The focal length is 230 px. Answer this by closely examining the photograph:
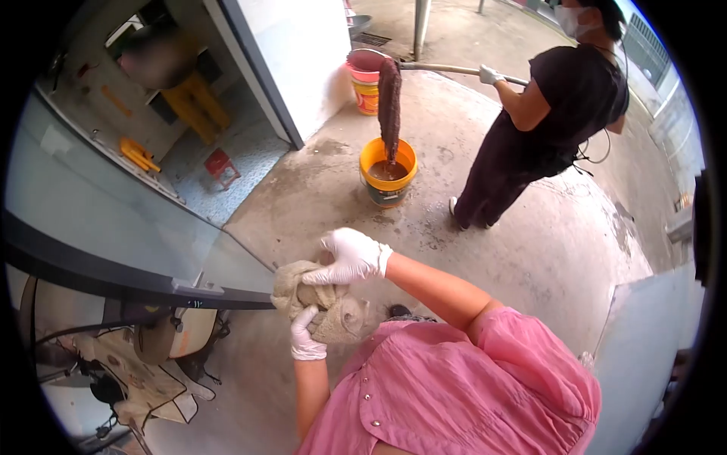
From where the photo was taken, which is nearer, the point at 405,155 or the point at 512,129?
the point at 512,129

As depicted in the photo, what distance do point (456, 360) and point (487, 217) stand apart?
1.310m

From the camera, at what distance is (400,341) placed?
361 mm

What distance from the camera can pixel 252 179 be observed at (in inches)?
64.80

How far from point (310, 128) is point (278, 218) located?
741 millimetres

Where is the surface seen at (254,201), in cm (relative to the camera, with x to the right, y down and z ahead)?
(-76.8, -20.0, 161.2)

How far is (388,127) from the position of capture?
0.897m

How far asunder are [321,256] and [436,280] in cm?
20.2

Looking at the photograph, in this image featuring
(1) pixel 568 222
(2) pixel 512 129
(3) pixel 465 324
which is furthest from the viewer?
(1) pixel 568 222

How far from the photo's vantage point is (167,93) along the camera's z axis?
113.5 cm

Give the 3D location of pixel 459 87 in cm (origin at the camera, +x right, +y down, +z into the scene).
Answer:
(101.6, -139.7, 184.8)

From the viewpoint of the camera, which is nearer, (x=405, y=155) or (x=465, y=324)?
(x=465, y=324)

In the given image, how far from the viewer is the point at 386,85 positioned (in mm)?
697

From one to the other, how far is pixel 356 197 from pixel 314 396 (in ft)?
4.257

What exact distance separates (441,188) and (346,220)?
690 mm

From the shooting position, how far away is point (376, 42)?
226.2 centimetres

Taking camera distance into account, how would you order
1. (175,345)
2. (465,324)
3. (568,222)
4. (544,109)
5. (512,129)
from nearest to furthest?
(465,324), (544,109), (512,129), (175,345), (568,222)

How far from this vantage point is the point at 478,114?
1.804m

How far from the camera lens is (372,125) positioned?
5.803 ft

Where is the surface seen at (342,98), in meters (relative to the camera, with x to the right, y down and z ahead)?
(-0.122, -1.043, 1.664)

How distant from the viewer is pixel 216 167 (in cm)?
151.2

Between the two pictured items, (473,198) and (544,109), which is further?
(473,198)

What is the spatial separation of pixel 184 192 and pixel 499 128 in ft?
7.643
